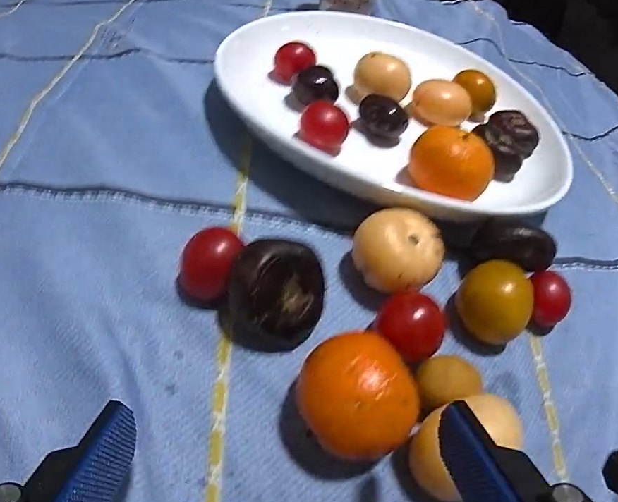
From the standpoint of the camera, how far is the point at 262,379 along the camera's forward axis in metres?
0.167

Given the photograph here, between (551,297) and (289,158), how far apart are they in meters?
0.153

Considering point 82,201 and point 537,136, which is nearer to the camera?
point 82,201

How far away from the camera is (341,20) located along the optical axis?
353 mm

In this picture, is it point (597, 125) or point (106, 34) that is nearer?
point (106, 34)

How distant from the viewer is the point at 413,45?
362 millimetres

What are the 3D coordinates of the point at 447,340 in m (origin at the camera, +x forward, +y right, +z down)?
(0.194, 0.066, 0.041)

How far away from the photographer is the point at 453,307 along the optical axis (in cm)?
20.7

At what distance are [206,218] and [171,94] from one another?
0.122m

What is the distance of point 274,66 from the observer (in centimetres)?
30.9

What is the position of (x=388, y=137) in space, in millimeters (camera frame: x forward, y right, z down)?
(261, 50, -71)

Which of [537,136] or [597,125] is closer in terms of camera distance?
[537,136]

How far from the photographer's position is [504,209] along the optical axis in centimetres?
20.3

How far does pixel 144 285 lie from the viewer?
184 mm

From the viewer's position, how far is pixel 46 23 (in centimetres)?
35.4

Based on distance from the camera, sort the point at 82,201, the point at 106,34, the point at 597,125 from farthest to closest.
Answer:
the point at 597,125 → the point at 106,34 → the point at 82,201

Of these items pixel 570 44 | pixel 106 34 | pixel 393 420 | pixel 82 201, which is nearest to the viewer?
pixel 393 420

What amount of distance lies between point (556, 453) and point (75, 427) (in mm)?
212

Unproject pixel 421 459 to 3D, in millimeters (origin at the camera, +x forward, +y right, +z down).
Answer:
(137, 41, 72)

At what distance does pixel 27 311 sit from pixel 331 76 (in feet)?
0.736

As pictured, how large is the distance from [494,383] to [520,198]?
129 millimetres

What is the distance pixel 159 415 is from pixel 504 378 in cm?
15.6

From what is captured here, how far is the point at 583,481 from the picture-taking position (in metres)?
0.157
